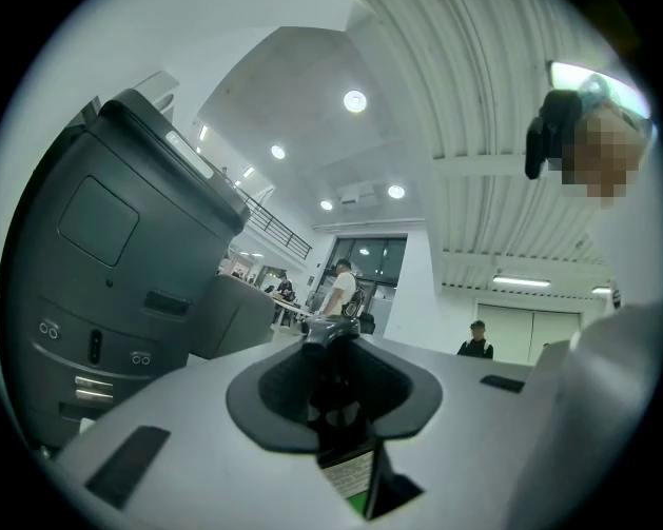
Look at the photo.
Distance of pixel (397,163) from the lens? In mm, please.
Around 3487 millimeters.

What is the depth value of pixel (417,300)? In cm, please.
Around 412.6 centimeters.

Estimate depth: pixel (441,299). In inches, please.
Around 148.7 inches.

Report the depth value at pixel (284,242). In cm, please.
Around 614.0 centimeters.

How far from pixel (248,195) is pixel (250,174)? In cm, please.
Around 84.7 centimeters.

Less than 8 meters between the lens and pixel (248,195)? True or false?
True.

